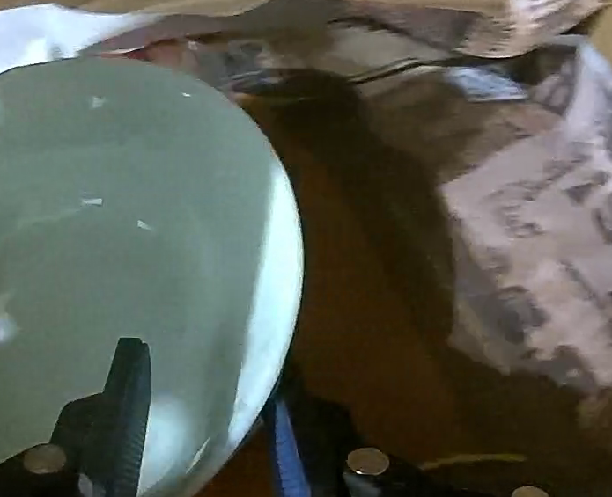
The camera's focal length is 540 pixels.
The Euclidean distance from the surface at (478, 72) to the surface at (314, 63) measures 0.074 metres.
Seen from the camera, the surface at (466, 479) lies at a depth of 0.123 metres.
The surface at (428, 201) sits 0.180 metres from the camera.
Relative to the camera, the surface at (523, 106) sits at a depth of 0.214 metres.
